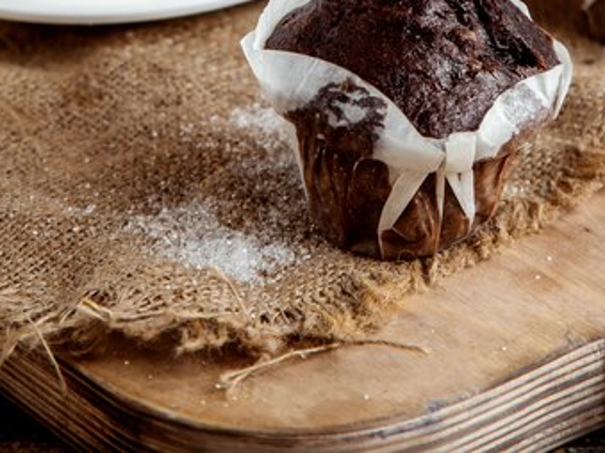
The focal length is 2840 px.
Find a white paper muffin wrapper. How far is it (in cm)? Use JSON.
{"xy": [398, 129], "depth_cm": 68.9}
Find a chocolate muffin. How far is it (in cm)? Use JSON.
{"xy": [406, 97], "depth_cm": 69.2}
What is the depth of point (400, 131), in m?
0.69
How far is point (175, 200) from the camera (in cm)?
71.8
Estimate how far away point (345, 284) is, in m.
0.69
